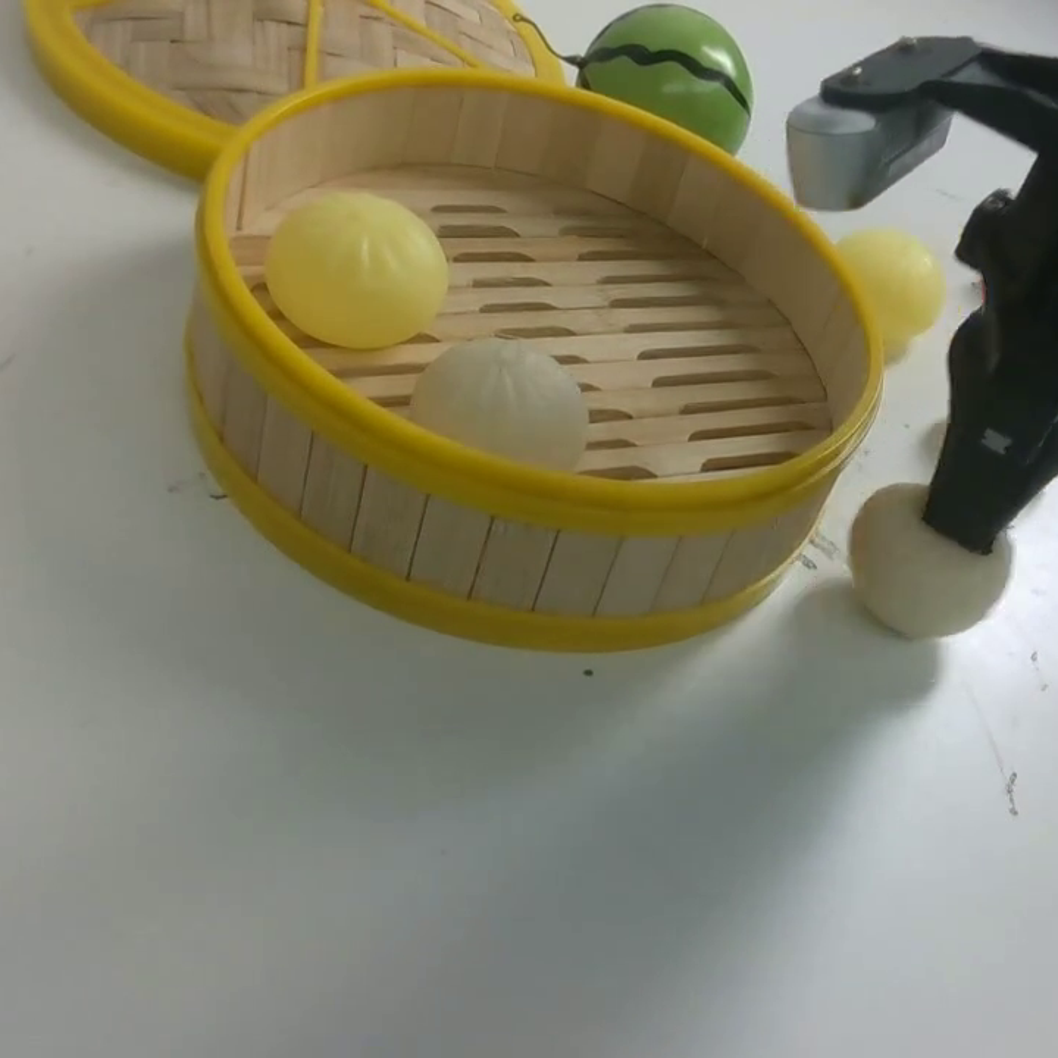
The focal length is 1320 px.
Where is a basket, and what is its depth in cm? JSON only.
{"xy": [634, 259], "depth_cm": 50.5}
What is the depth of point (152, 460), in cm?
40.0
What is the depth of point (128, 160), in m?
0.494
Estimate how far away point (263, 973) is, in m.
0.306
